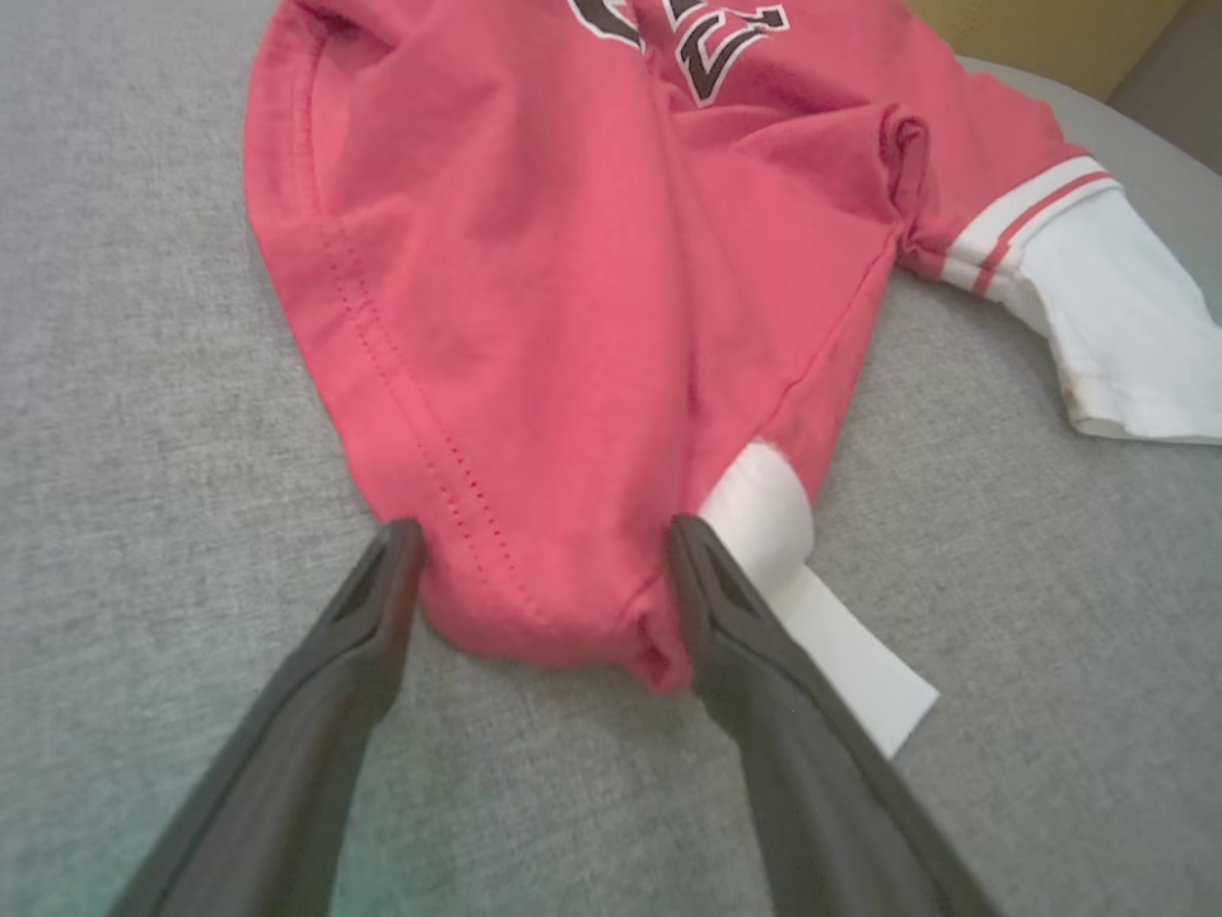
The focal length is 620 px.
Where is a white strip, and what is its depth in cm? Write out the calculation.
Position in the image: (754, 511)
Edge pixels: (729, 467), (917, 724)
Size in the image = sqrt((917 - 729)^2 + (724 - 467)^2) = 318 px
Physical size ≈ 6.0 cm
Depth = focal length * physical size / size in the image = 620 * 6.0 / 318 = 11.7 cm
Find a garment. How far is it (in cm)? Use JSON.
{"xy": [596, 195], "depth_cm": 14.3}
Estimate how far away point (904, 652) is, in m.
0.122
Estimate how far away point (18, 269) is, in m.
0.125
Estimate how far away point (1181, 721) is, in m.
0.132
